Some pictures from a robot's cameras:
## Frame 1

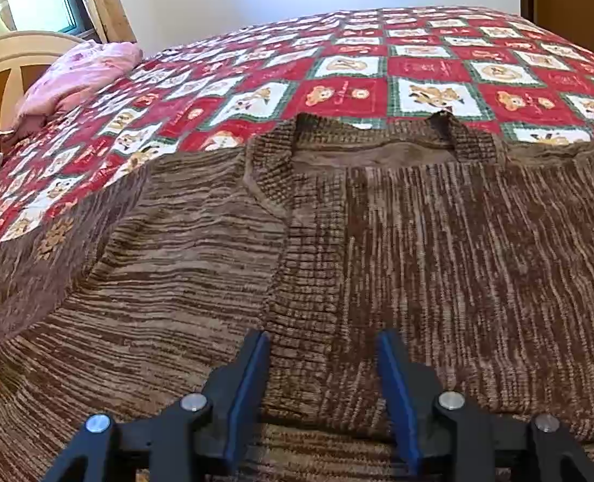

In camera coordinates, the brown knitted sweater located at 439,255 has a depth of 5.3in.
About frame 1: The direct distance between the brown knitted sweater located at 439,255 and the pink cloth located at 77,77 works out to 52.5in.
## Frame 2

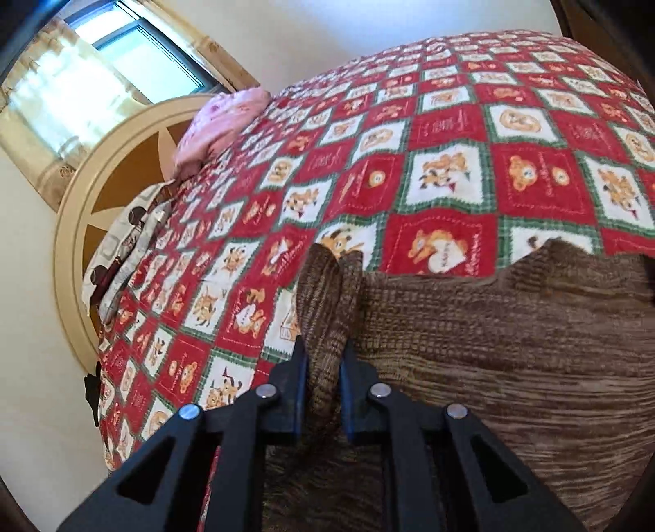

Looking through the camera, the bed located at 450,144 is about 8.0in away.
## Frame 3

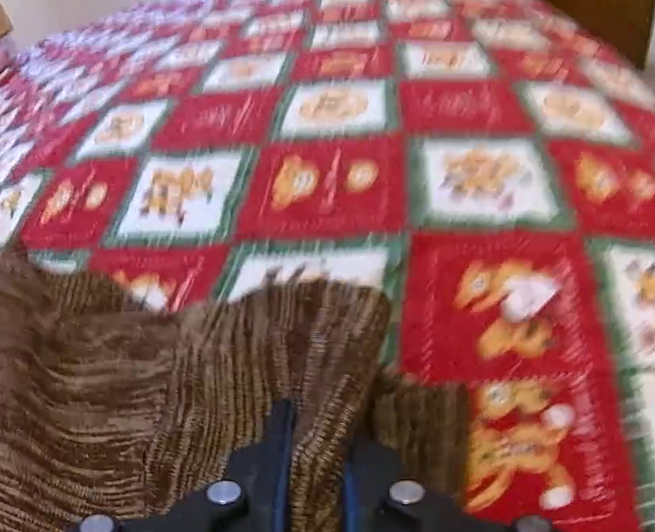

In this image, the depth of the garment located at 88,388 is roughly 5.5in.
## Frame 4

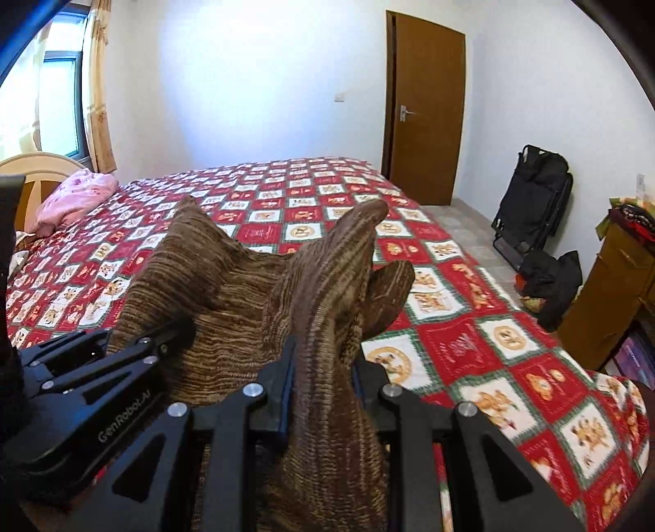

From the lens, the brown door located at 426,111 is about 71.4in away.
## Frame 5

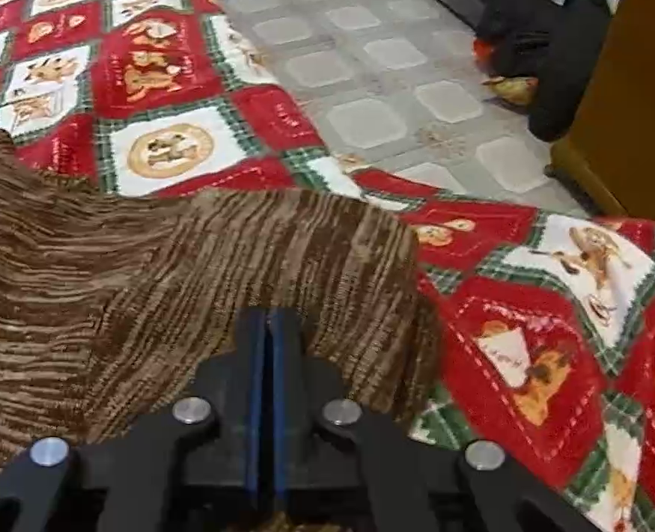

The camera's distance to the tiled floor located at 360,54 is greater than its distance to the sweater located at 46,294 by 50.5in.
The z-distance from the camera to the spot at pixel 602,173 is 37.9in.
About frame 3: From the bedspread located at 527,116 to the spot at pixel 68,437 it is 13.1in.
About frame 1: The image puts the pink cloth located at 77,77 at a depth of 36.1in.
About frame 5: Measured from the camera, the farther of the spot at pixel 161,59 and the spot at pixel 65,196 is the spot at pixel 161,59.
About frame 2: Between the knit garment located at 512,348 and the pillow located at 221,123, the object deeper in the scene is the pillow.
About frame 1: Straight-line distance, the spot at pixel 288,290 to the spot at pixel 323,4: 84.9in.
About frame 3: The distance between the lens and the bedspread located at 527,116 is 10.5in.
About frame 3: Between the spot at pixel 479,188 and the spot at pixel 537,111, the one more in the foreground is the spot at pixel 479,188.
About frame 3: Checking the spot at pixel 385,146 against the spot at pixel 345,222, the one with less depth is the spot at pixel 345,222.
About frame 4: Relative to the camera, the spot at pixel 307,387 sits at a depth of 3.2in.
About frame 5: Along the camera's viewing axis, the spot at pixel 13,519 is 2.0in out.
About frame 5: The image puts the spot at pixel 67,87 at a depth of 11.3in.
